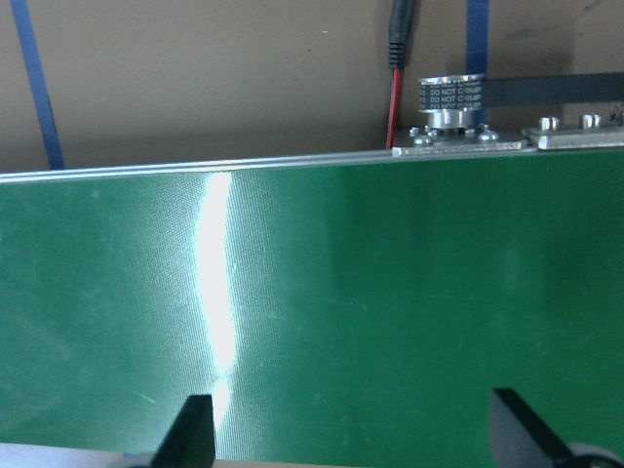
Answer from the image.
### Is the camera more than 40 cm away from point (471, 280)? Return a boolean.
False

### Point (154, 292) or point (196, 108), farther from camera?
point (196, 108)

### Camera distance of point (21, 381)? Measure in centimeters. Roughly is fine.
24

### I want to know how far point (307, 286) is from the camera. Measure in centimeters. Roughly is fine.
20

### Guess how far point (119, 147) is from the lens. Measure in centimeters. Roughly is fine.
26

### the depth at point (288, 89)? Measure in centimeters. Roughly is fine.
24

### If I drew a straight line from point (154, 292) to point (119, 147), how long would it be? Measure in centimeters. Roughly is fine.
10

